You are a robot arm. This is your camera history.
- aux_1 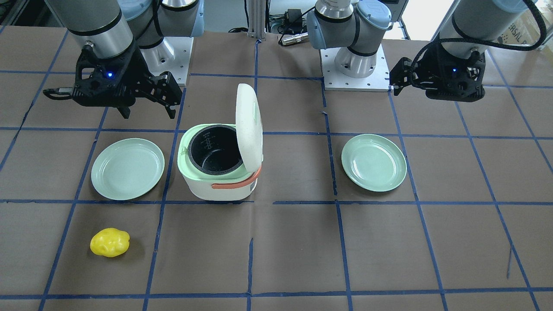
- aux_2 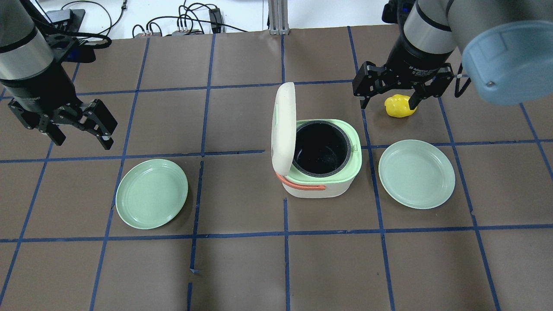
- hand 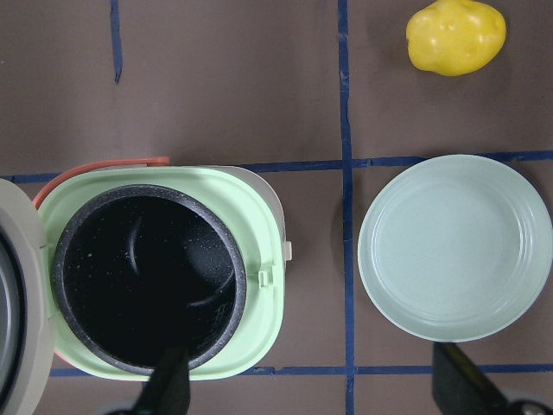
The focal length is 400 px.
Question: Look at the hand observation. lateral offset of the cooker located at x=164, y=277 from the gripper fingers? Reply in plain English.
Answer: 122 mm to the left.

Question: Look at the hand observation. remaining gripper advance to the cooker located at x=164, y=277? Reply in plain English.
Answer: Approximately 223 mm.

